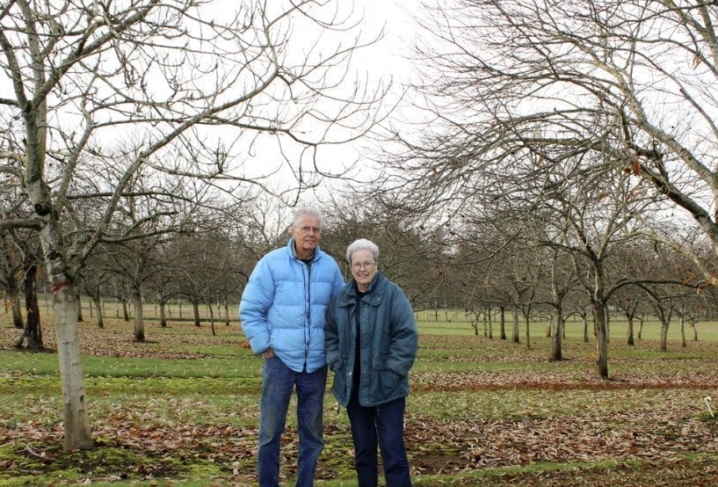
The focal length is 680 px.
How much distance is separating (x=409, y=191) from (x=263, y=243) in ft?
78.6

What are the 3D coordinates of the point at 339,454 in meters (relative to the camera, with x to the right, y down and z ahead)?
(-0.23, 2.50, 8.03)

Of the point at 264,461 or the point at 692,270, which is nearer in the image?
the point at 264,461

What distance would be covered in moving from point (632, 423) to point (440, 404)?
3.37 metres

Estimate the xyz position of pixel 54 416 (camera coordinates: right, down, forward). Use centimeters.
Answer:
(-446, 253, 997)

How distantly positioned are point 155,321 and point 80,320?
969cm

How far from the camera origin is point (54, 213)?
7305 mm

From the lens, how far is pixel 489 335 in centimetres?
4896

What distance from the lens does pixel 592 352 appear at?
3635 centimetres

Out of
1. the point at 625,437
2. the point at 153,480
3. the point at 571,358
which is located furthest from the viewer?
the point at 571,358

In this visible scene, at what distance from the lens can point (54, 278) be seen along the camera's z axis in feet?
23.8

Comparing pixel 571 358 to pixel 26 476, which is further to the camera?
pixel 571 358

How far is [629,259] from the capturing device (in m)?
27.5

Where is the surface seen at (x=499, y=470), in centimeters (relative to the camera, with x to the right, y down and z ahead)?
(148, 239, 711)

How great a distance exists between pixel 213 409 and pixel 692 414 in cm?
816

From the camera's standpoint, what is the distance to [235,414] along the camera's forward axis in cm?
1085

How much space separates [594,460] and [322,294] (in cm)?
448

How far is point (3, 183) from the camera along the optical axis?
32.1 ft

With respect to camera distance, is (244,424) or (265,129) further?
(244,424)

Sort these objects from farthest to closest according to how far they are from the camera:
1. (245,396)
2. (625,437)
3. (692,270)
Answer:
(692,270), (245,396), (625,437)

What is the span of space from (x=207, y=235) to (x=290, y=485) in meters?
4.08

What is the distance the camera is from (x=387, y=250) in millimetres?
29116

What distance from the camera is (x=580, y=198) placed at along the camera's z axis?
867cm
